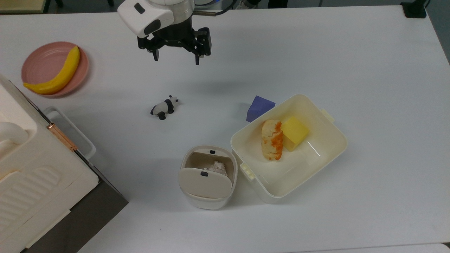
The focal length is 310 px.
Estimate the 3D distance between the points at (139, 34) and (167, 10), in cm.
6.0
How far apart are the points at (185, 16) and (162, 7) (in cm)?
5.0
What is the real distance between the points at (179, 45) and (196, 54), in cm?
4.8
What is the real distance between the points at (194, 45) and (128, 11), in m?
0.173
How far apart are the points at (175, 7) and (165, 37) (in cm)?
9.0
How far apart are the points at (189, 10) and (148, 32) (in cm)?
8.1
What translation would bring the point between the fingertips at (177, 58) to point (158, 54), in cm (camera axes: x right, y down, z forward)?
-4.3, -0.9, -0.4
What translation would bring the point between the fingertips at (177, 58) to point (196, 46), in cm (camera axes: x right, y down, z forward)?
4.9, -1.9, -3.9
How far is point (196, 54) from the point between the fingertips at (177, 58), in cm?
6.5
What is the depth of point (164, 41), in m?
0.627
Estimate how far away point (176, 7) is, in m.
0.507
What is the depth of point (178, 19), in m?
0.536
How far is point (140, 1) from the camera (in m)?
0.514
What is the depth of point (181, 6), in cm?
51.1
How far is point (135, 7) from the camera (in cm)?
51.5
